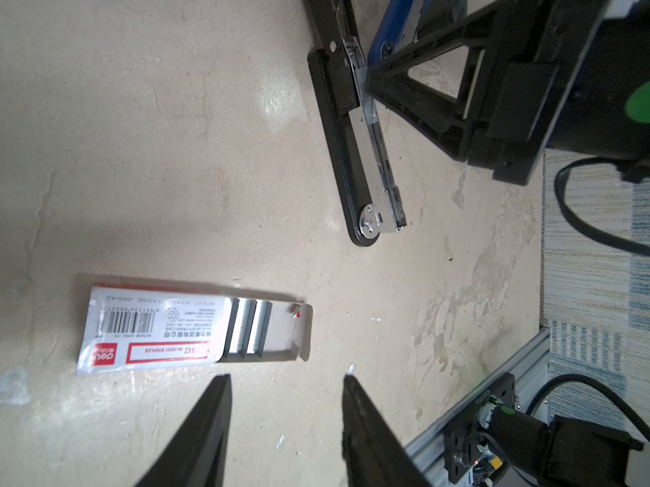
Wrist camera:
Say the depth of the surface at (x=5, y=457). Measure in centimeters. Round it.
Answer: From where the picture was taken, the surface at (x=5, y=457) is about 11 cm away.
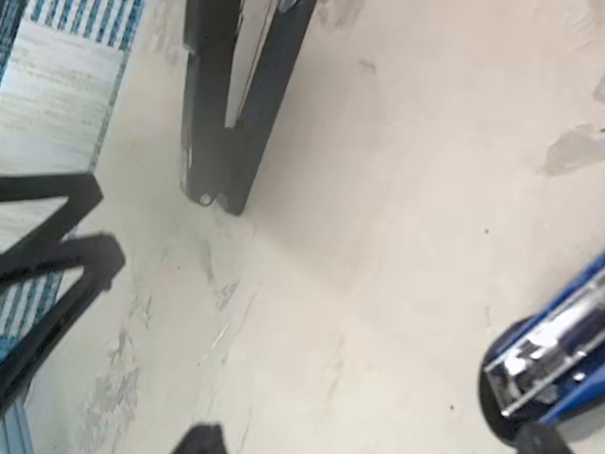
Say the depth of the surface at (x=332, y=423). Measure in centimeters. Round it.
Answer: From where the picture was taken, the surface at (x=332, y=423) is about 29 cm away.
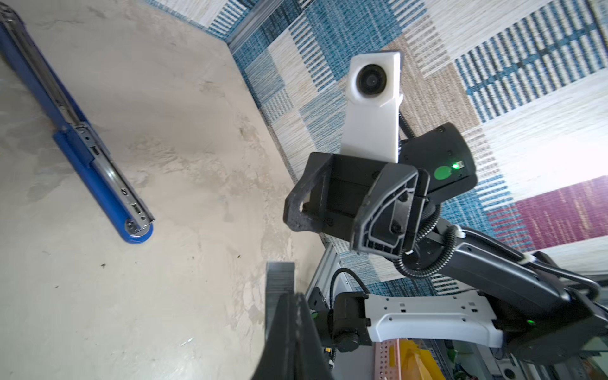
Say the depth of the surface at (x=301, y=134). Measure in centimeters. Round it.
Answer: From where the picture was taken, the surface at (x=301, y=134) is about 72 cm away.
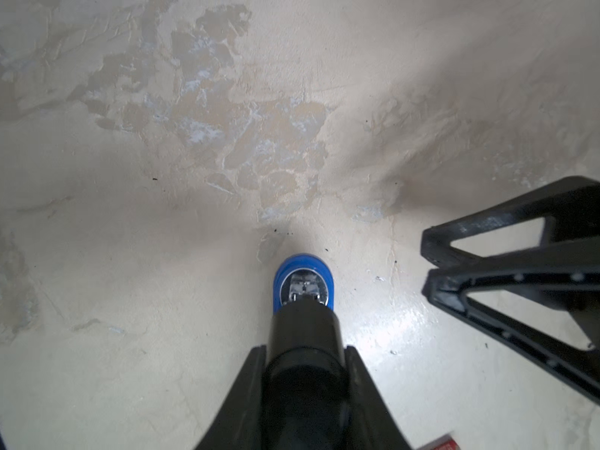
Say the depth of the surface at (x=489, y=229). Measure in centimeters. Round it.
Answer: From where the picture was taken, the surface at (x=489, y=229) is about 13 cm away.
